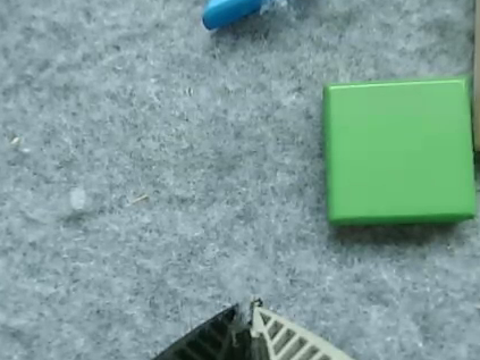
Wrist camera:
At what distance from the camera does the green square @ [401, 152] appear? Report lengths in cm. I'd estimate 12.4 cm.
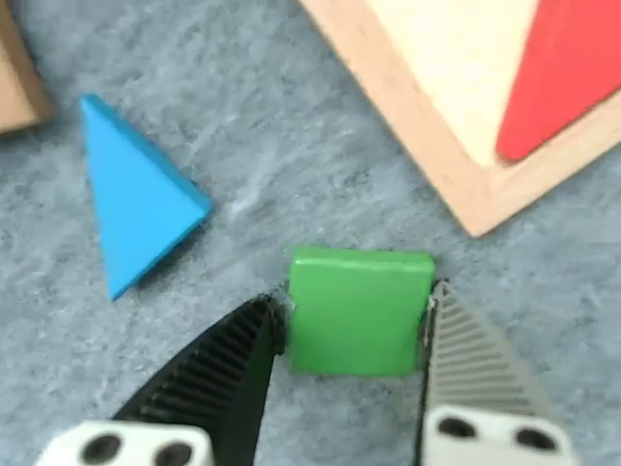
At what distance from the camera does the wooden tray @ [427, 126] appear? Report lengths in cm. I'd estimate 9.1 cm.
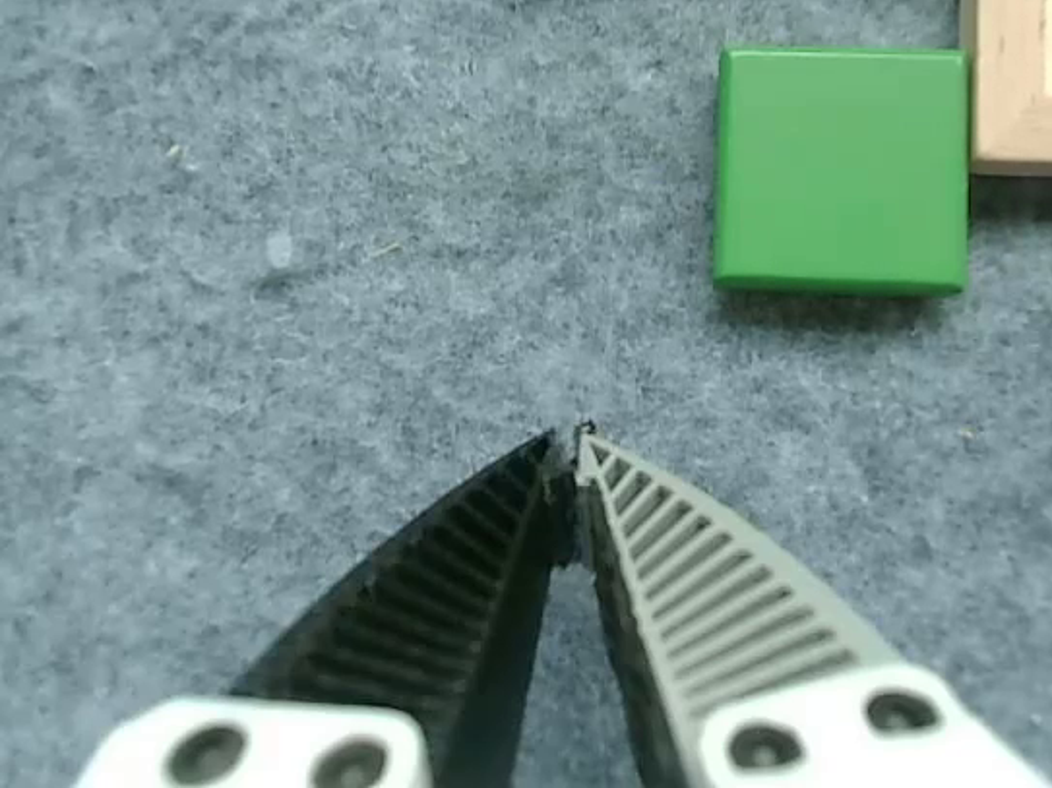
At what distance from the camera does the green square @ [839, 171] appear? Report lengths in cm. I'd estimate 12.4 cm.
